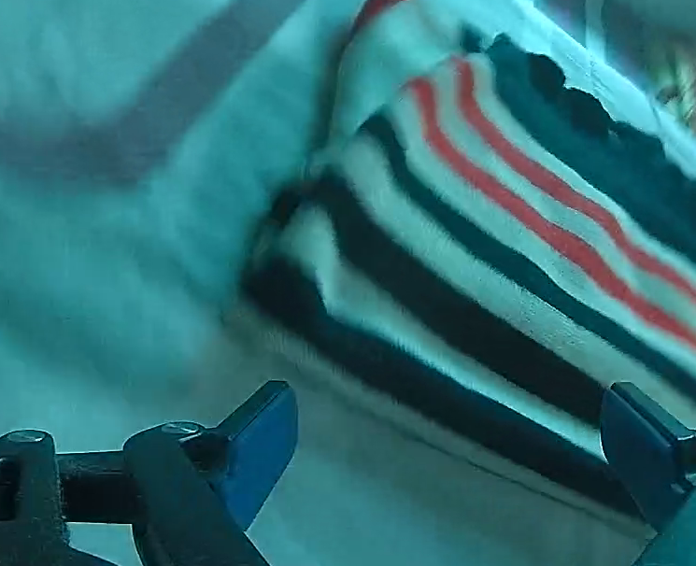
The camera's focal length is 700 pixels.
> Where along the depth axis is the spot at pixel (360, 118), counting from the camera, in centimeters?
Its depth is about 26.6 cm.
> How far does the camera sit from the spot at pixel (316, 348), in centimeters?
Somewhere near 20.2 cm.
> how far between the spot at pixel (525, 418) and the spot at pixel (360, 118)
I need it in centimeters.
It's about 12.9 cm.
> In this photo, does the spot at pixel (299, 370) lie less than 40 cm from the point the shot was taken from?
Yes.
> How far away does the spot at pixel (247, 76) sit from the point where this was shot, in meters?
Somewhere near 0.262 m.
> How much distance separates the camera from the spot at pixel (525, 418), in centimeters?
I'd estimate 22.0 cm.
